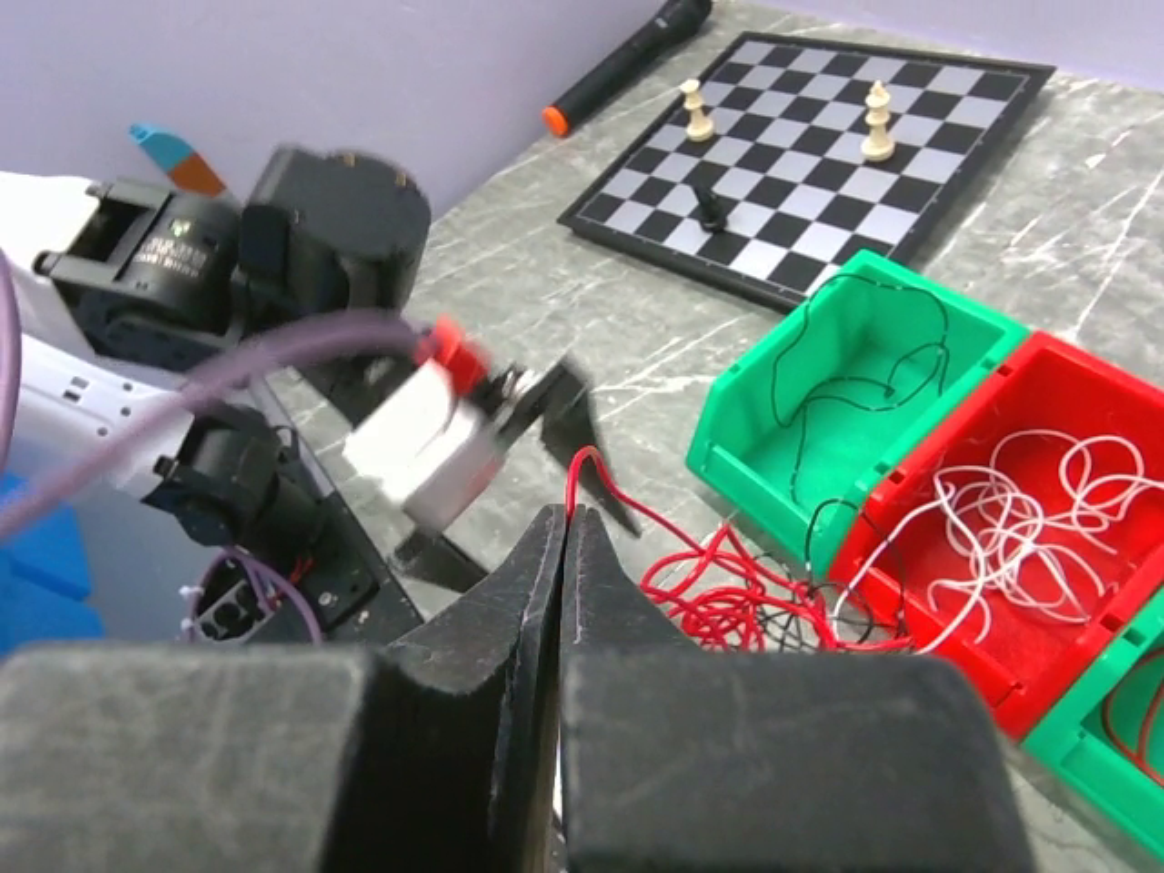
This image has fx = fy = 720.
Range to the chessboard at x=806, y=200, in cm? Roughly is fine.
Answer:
60cm
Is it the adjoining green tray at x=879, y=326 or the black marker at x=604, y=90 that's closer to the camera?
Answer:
The adjoining green tray
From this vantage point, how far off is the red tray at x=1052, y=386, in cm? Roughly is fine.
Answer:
40cm
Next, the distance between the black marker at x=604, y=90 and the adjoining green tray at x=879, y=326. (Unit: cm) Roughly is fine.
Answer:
48cm
